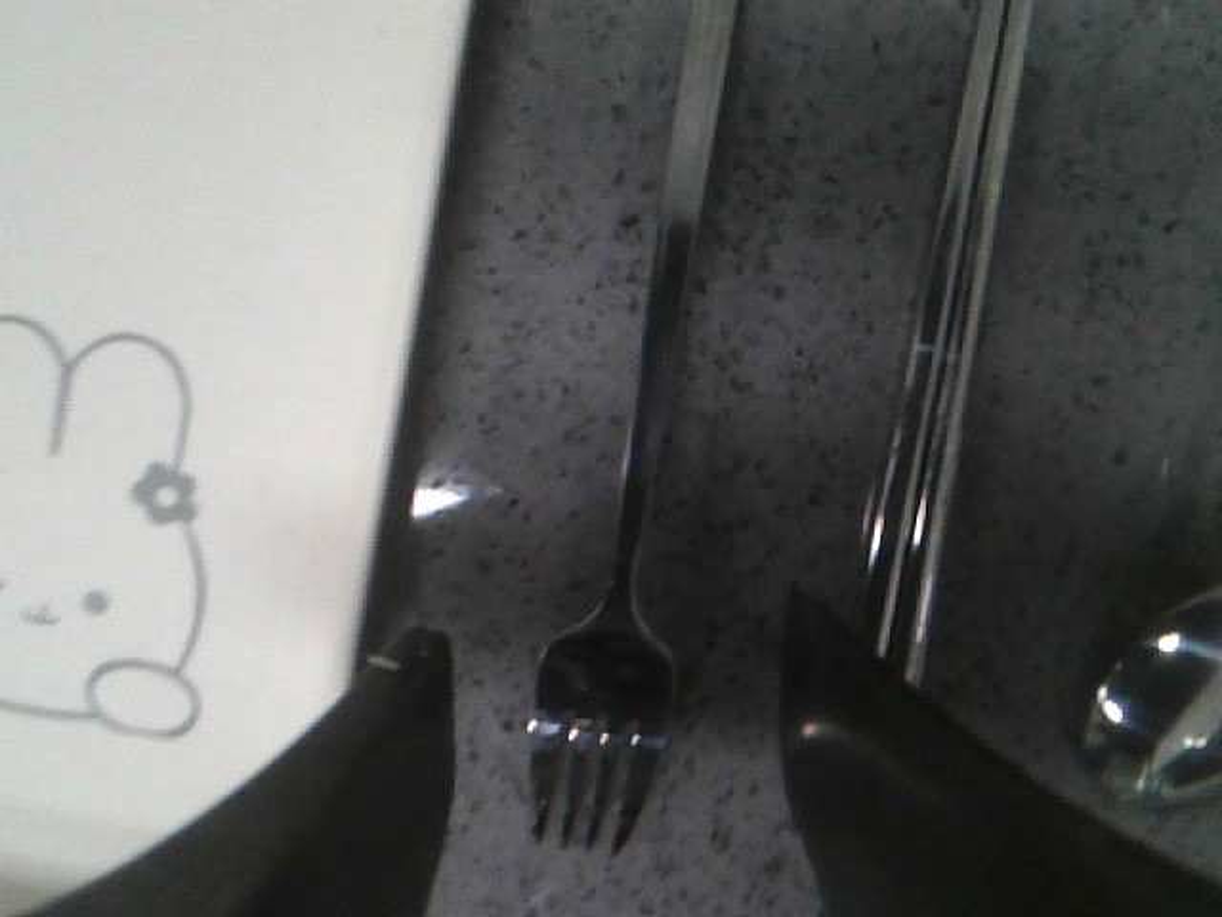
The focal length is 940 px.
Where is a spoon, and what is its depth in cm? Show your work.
Pixel: (1152, 744)
Opposite edges: (1152, 627), (1152, 801)
Span in the image = 801 - 627 = 174 px
Real span ≈ 3.3 cm
Depth = focal length * real span / span in the image = 940 * 3.3 / 174 = 17.8 cm
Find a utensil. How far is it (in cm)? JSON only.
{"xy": [604, 688], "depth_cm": 17.3}
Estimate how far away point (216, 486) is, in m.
0.171
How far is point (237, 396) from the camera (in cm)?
17.0
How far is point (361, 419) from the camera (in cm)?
17.0
